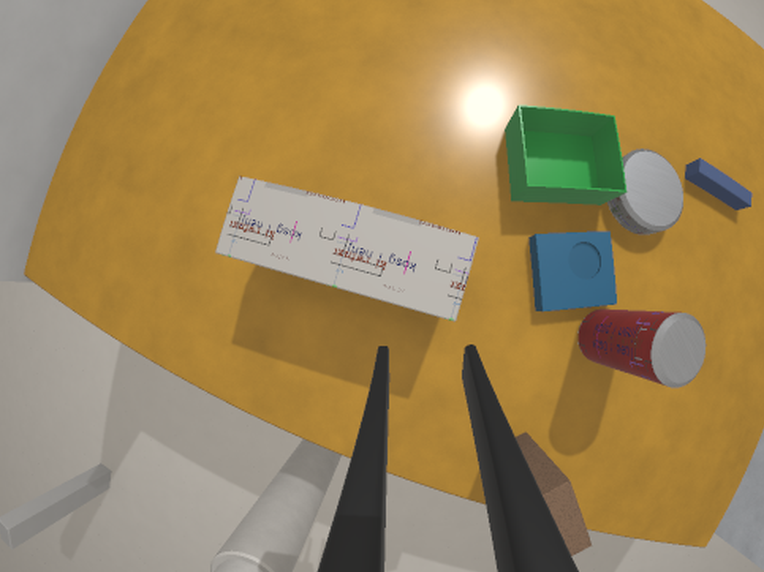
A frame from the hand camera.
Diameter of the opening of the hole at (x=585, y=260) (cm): 3.5
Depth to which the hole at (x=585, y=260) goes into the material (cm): 0.3
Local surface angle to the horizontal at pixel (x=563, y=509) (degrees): 0
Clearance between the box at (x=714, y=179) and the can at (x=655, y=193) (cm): 3.7
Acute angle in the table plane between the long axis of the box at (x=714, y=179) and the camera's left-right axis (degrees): 18
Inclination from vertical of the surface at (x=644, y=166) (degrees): 90
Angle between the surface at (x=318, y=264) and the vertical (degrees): 90
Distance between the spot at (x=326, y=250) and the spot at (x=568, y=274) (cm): 21.7
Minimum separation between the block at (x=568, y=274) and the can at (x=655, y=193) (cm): 2.4
